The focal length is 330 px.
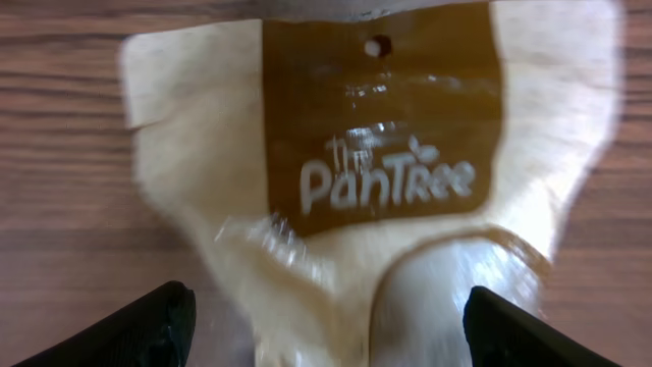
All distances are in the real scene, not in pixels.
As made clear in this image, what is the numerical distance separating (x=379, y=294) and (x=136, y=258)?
9.6 cm

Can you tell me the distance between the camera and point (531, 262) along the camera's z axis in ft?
0.440

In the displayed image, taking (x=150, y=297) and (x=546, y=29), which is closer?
(x=150, y=297)

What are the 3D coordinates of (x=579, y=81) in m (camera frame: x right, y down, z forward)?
(0.086, -0.035, 0.112)

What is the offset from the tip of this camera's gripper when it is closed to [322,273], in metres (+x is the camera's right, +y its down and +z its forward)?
(-0.001, 0.000, 0.029)

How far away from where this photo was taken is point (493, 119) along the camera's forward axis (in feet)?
0.377

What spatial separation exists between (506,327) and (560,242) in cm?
7.9

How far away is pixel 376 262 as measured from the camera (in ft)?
0.407

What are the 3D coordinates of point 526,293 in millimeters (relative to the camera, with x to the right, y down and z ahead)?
(84, 46, 139)

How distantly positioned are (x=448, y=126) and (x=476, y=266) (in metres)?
0.056

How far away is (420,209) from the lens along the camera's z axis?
121 millimetres

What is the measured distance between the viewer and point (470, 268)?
5.03 inches

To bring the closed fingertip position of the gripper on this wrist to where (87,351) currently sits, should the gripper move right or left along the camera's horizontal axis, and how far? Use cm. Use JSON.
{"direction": "left", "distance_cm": 4.2}

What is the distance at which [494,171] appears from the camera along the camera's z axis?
12.1 cm

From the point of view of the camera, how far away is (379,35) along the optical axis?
0.105 metres

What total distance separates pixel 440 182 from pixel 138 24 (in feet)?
0.370

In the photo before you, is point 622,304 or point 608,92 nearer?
point 608,92

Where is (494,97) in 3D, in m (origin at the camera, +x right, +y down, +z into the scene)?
(0.057, -0.030, 0.113)

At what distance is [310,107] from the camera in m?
0.112

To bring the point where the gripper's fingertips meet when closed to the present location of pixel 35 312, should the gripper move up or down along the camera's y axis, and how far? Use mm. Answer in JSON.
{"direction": "down", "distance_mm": 20}

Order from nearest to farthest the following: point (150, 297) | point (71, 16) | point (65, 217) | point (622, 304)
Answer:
point (150, 297) → point (71, 16) → point (65, 217) → point (622, 304)

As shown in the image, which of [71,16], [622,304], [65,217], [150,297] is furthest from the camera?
[622,304]

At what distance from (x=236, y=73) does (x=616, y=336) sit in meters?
0.197

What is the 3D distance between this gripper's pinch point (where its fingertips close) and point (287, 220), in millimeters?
36

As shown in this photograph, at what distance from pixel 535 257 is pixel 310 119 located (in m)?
0.106

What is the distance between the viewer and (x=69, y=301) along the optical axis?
13.5 centimetres

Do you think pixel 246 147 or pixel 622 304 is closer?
pixel 246 147
